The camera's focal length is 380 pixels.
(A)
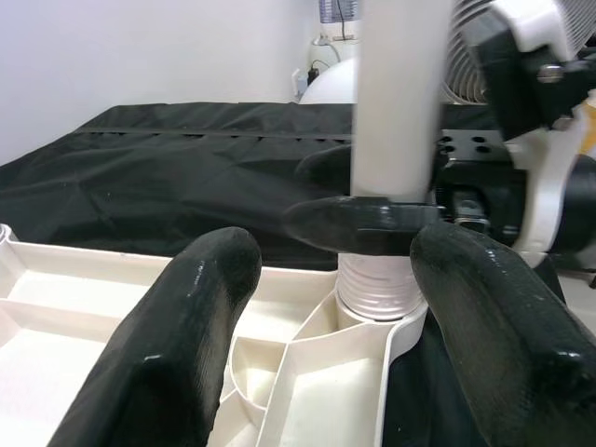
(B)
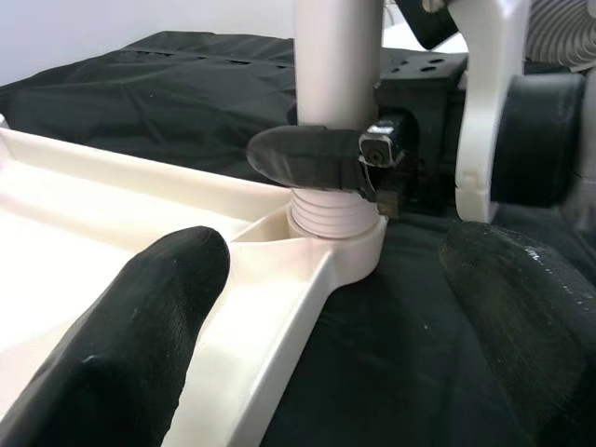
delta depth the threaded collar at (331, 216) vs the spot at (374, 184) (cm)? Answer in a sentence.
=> My estimate is 3.2 centimetres.
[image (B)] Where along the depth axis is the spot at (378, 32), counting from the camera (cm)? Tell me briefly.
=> Roughly 15.4 centimetres from the viewpoint.
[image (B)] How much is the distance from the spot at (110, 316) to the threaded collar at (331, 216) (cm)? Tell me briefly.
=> 12.7 centimetres
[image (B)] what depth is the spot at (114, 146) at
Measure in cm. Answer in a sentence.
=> That's 30.4 centimetres.
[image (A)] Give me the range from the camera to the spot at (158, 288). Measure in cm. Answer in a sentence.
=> It's roughly 6.7 centimetres from the lens.
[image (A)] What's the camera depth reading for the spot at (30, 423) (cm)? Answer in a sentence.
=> I'd estimate 19.5 centimetres.
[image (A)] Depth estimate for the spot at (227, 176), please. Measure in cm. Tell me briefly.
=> Looks like 37.0 centimetres.
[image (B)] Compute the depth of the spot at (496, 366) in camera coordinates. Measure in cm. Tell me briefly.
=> About 7.5 centimetres from the camera.
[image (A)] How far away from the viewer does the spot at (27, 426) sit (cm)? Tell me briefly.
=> Depth: 19.4 centimetres.
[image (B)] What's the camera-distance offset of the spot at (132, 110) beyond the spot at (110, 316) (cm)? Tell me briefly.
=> Around 28.1 centimetres deeper.
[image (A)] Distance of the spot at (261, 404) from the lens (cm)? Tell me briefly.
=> Close to 19.2 centimetres.
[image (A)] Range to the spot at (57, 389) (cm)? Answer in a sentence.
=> The camera is 20.8 centimetres from the spot at (57, 389).
